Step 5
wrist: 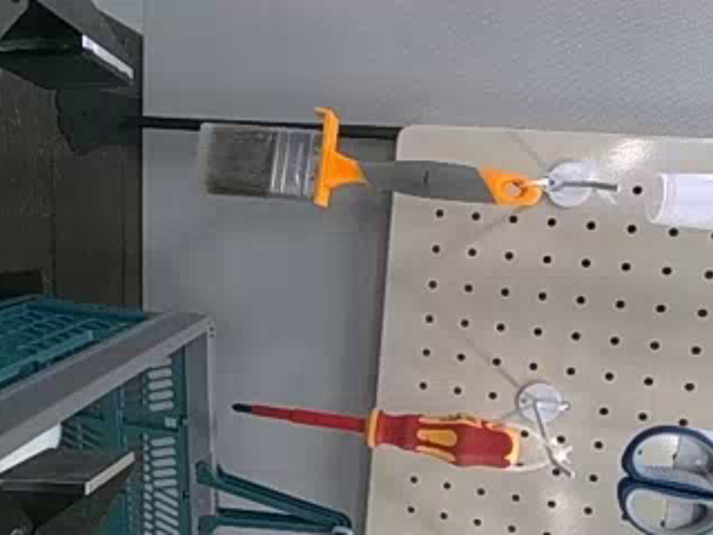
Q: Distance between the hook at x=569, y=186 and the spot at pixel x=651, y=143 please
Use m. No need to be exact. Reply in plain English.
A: Somewhere around 0.07 m.
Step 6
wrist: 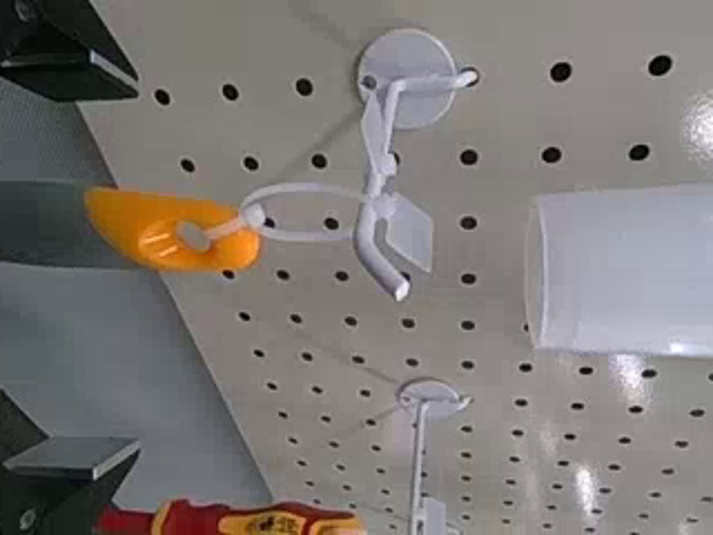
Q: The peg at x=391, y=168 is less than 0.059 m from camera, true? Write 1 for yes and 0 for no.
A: 0
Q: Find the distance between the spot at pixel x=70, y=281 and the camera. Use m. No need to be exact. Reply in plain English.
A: 0.32 m.
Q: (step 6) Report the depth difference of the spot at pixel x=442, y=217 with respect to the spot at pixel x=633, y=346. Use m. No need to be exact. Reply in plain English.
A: by 0.10 m
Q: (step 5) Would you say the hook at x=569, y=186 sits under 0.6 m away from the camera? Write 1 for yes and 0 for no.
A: 1
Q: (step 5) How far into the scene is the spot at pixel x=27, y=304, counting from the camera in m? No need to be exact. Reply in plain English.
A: The spot at pixel x=27, y=304 sits about 0.35 m away.
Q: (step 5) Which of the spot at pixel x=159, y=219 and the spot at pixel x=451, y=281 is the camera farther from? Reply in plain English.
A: My answer is the spot at pixel x=159, y=219.
